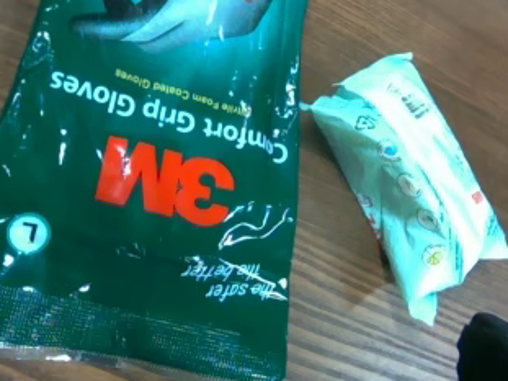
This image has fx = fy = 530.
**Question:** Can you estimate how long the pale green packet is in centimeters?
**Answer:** 11.1 centimeters

